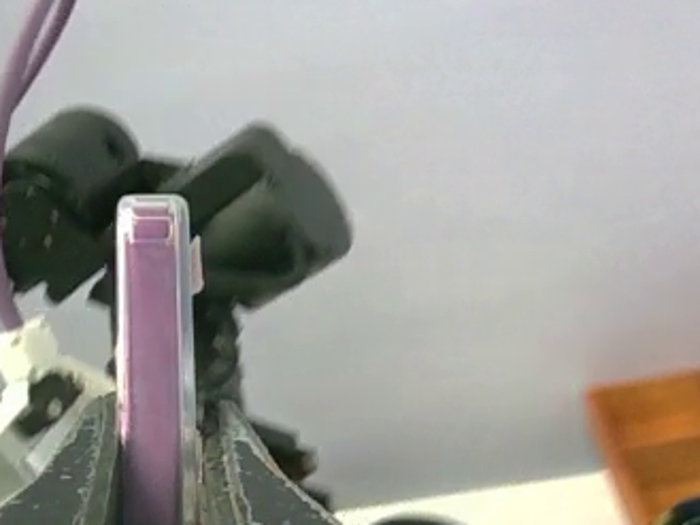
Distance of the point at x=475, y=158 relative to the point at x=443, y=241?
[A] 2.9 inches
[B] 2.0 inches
[A] 2.9 inches
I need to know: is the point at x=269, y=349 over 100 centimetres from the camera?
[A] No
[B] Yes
[A] No
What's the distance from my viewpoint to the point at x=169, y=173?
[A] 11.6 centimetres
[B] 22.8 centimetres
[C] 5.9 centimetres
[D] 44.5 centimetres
[D] 44.5 centimetres
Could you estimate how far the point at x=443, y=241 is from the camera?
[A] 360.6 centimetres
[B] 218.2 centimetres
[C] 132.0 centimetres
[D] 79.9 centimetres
[D] 79.9 centimetres
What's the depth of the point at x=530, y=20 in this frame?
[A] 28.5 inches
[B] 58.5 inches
[A] 28.5 inches
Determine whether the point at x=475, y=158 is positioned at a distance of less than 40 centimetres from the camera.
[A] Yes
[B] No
[B] No
